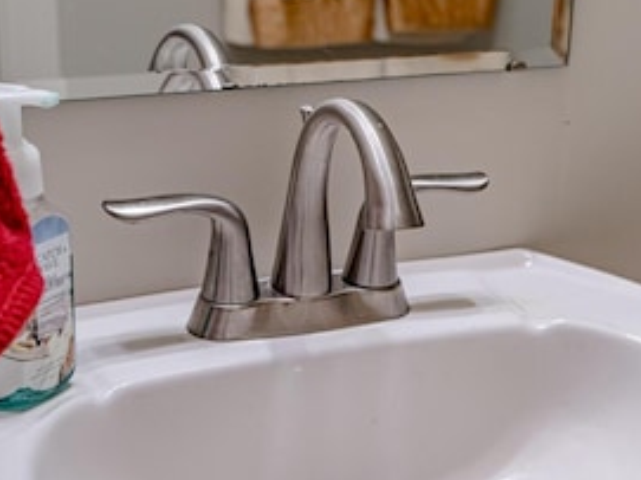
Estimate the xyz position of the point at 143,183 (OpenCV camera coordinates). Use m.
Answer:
(-0.12, -0.04, 0.92)

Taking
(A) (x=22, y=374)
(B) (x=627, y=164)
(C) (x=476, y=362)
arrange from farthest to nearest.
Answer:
(B) (x=627, y=164) → (C) (x=476, y=362) → (A) (x=22, y=374)

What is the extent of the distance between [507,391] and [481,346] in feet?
0.13

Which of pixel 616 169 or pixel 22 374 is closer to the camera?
pixel 22 374

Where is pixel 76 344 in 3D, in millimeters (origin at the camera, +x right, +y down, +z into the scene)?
(-158, 68, 862)

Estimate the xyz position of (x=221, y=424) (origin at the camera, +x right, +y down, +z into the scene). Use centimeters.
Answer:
(-6, 12, 85)

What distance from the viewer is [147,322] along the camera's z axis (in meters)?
0.90

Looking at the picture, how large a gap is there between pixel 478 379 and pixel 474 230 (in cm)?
16

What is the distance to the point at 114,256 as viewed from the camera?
0.92 metres

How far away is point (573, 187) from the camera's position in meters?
1.06

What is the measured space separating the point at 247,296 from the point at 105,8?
0.21 m

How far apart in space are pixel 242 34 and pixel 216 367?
0.24 meters

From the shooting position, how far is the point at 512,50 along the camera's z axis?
100 centimetres

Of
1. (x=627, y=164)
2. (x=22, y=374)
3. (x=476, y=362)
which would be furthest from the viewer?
(x=627, y=164)

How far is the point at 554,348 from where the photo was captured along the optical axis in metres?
0.91

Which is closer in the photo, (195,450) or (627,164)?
(195,450)

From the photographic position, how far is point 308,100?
0.95m

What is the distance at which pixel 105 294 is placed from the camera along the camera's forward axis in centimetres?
93

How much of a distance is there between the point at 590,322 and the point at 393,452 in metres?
0.16

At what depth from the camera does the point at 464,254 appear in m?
1.04

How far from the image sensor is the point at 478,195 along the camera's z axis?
1022 millimetres

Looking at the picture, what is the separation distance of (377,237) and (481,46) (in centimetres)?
20

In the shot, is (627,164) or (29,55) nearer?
(29,55)
